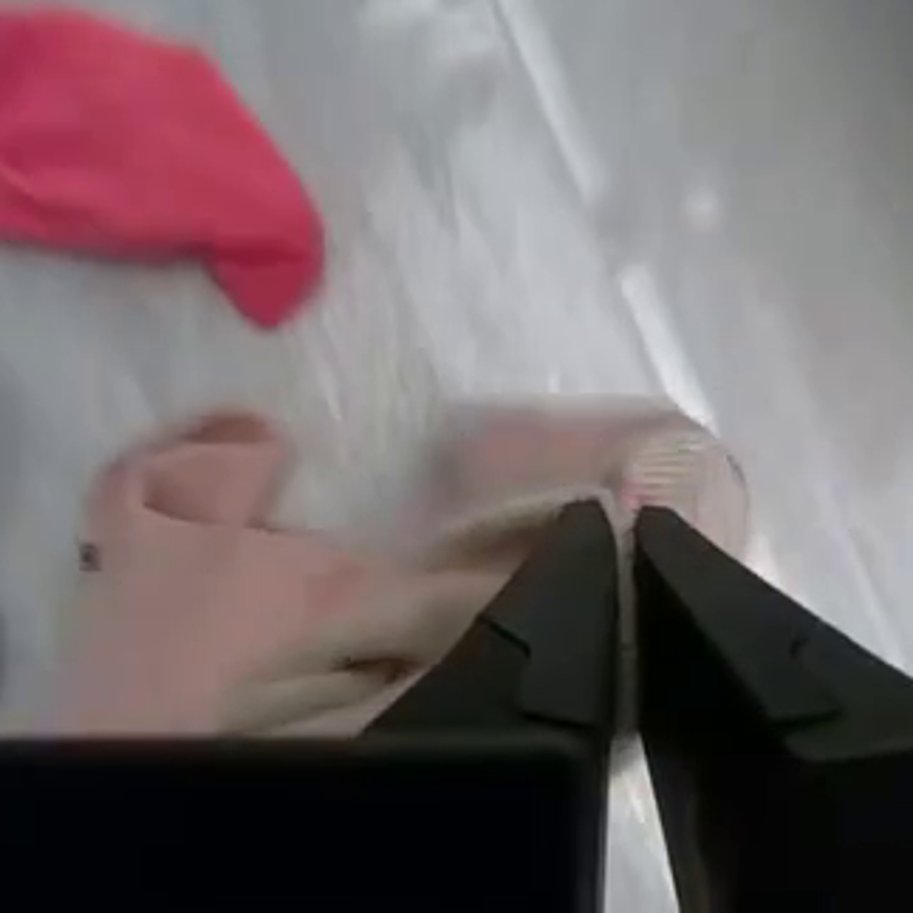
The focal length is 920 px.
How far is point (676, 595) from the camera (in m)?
0.08
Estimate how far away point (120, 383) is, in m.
0.26
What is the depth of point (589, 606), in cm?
7.8
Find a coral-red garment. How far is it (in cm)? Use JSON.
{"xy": [74, 139], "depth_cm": 25.8}
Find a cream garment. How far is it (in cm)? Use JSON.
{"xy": [258, 631], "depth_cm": 24.3}
